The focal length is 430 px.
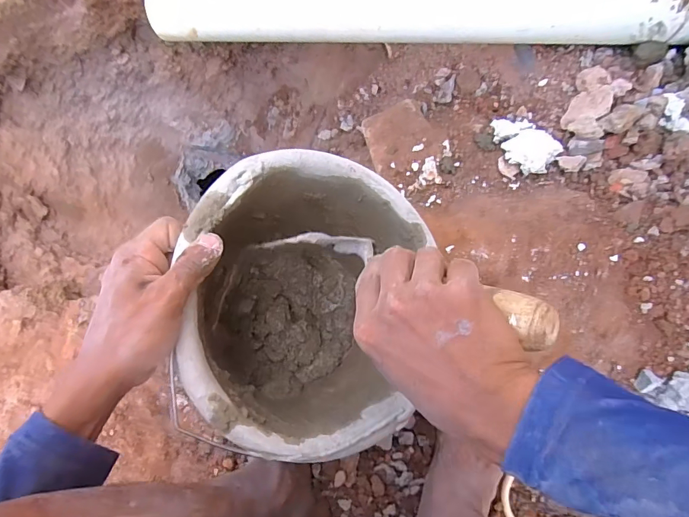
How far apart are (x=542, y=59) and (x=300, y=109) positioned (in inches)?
20.34

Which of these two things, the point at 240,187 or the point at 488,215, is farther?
the point at 488,215

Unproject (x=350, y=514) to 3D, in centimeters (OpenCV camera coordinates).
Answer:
(0.6, 27.5, 45.6)

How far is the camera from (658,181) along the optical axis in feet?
1.680

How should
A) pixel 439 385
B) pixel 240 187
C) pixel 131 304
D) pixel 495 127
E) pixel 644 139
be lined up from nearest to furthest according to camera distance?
pixel 439 385, pixel 131 304, pixel 240 187, pixel 644 139, pixel 495 127

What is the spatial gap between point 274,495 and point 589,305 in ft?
1.256

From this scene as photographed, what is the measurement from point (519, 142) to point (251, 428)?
1.560 ft

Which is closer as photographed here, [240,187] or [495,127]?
[240,187]

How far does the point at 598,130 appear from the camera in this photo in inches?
20.61

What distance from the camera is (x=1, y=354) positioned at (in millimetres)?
615

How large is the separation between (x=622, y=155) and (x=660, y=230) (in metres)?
0.108

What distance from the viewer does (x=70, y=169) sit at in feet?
2.936

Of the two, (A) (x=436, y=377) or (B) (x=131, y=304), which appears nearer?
(A) (x=436, y=377)

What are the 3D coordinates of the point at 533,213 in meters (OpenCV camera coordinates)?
(0.232, -0.055, 0.526)

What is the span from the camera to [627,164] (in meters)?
0.527

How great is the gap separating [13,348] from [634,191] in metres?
0.864

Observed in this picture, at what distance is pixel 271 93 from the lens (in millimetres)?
970

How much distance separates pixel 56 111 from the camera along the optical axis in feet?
2.755

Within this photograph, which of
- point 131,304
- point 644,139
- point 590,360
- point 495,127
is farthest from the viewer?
point 495,127

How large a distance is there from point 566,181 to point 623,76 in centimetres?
14.2

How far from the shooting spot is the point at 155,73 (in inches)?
33.00

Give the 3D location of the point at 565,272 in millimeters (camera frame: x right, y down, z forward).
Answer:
(249, 16, 481)

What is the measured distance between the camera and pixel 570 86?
1.835ft
